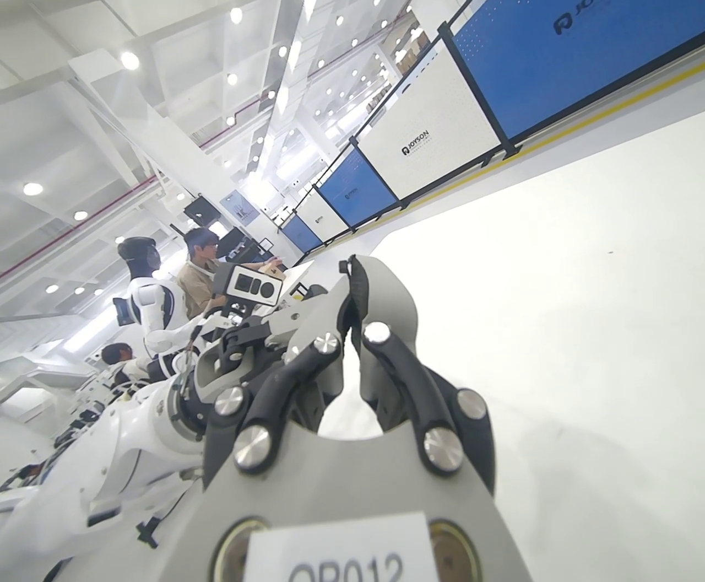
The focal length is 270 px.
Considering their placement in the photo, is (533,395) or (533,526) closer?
(533,526)

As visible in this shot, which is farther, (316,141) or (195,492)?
(316,141)

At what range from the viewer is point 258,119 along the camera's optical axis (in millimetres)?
7142

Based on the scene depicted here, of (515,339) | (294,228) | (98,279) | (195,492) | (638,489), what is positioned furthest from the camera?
(98,279)

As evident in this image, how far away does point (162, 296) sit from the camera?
1.368 metres

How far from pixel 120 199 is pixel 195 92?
10.130 ft

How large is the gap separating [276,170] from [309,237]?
3395 millimetres

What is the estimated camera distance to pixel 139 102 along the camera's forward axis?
14.068 ft

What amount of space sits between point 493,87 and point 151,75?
6496mm

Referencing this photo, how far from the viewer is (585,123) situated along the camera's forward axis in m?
1.697

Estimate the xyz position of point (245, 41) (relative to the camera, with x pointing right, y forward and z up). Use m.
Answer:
(-2.572, 5.704, 5.479)

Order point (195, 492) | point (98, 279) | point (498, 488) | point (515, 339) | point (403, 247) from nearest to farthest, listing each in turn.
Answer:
point (498, 488) → point (515, 339) → point (403, 247) → point (195, 492) → point (98, 279)

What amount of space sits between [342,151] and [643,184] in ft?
10.799

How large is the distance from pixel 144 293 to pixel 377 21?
9174 millimetres

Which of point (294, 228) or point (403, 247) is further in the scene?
point (294, 228)

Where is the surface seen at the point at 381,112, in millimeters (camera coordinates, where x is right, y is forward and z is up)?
(266, 2529, 1688)

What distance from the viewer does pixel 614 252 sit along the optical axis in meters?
0.237

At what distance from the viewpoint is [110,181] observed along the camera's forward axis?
5758mm

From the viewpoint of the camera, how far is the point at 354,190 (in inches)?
139.03

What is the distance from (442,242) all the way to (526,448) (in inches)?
14.80

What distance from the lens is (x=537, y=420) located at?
18.5 centimetres

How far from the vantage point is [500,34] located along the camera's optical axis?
169.8 centimetres

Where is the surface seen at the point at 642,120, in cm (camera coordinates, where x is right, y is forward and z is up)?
(154.4, 133.7, 84.6)
